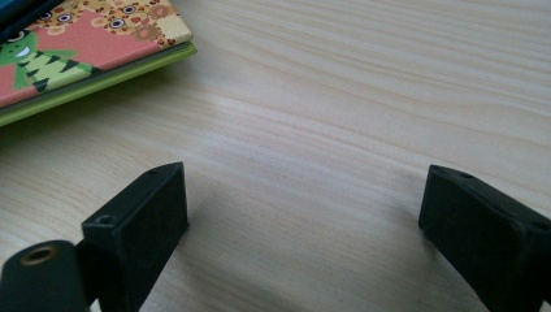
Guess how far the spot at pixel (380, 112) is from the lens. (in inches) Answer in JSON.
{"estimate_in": 4.9}
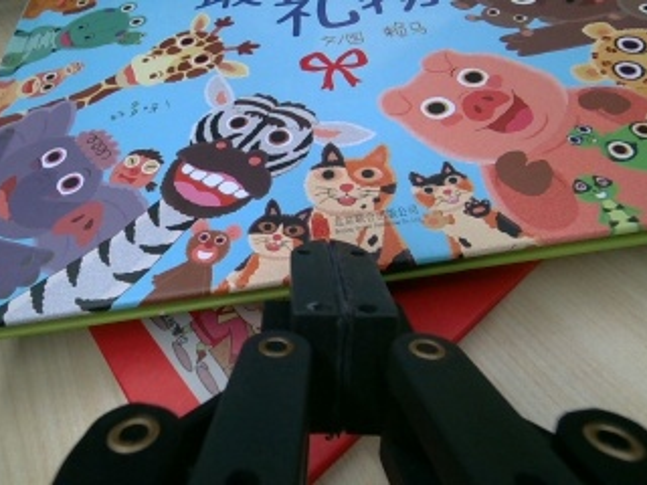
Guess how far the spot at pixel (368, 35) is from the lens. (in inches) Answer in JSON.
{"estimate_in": 6.5}
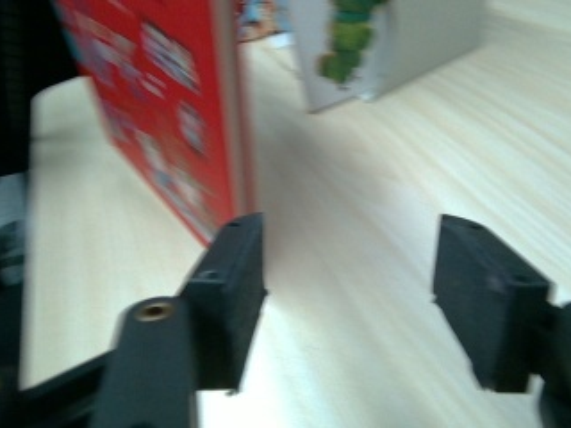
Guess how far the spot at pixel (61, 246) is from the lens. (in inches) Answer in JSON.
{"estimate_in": 11.6}
